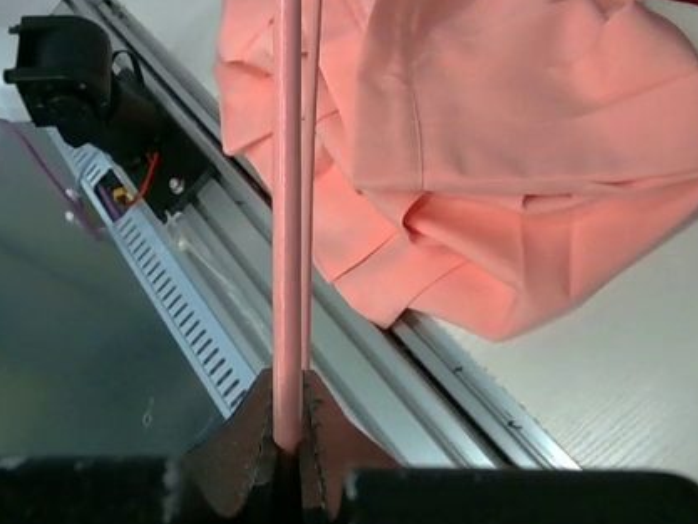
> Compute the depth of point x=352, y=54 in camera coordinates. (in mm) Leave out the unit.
447
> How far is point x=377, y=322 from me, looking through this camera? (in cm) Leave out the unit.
44.4
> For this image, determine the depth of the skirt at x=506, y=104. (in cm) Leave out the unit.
38.5
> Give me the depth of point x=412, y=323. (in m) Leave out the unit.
0.437
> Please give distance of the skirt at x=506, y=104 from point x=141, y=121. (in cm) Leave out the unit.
34.1
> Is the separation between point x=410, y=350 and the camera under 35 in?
Yes
